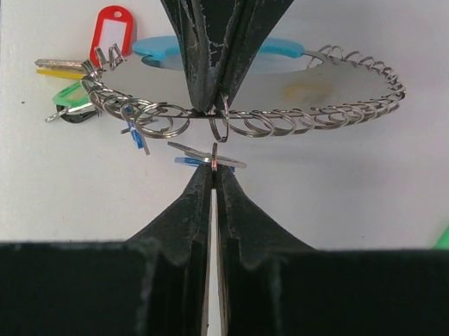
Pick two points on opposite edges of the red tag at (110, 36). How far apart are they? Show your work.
Actual size ~ 2.3 cm
Endpoints: (94, 34), (131, 39)
Size in the image = sqrt((131 - 94)**2 + (39 - 34)**2) = 37 px
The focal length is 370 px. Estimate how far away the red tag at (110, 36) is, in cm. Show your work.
Depth = focal length * actual size / size in the image = 370 * 2.3 / 37 = 23.0 cm
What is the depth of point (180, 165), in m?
0.252
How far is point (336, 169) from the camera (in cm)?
28.6
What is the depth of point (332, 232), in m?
0.285
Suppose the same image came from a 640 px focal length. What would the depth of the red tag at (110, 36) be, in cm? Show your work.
Depth = focal length * actual size / size in the image = 640 * 2.3 / 37 = 39.8 cm
